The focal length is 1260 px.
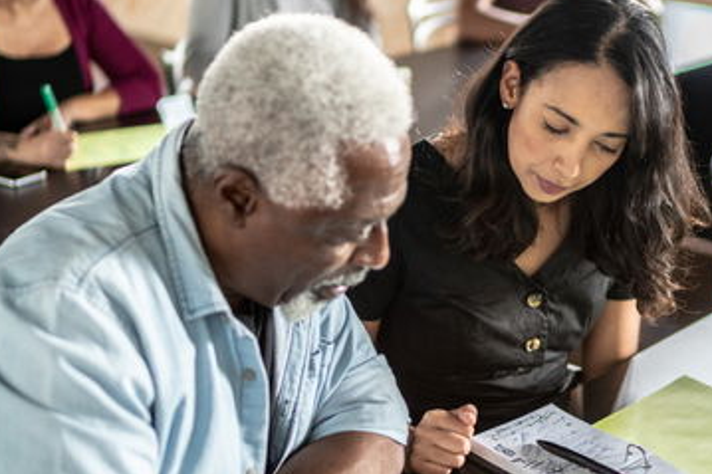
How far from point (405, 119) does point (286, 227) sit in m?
0.17

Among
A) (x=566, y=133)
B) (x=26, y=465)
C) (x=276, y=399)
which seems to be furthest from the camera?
(x=566, y=133)

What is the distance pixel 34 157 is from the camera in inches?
117

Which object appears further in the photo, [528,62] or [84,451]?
[528,62]

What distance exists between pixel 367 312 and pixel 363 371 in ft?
1.08

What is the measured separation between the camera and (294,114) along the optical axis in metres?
1.24

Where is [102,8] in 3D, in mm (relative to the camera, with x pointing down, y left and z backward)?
(-606, 670, -3428)

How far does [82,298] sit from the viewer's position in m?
1.26

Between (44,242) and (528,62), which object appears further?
(528,62)

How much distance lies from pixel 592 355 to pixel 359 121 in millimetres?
1063

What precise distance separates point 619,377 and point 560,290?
18cm

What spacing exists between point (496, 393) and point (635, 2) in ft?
2.19

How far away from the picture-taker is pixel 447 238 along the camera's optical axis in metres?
1.98

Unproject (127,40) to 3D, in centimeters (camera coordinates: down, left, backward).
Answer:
(-53, 61, -345)

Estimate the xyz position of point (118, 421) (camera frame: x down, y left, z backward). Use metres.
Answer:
(0.18, 0.23, -1.24)

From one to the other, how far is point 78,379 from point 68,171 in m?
1.84

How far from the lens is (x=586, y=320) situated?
2.09 metres

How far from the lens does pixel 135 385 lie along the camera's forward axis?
1280 mm

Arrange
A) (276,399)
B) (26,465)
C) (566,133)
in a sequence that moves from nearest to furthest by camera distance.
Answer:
(26,465) < (276,399) < (566,133)

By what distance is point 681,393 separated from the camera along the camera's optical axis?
6.20 ft

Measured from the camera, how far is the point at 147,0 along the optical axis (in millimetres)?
8193

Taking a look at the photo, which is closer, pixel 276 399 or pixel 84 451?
pixel 84 451

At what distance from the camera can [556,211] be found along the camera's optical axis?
80.6 inches
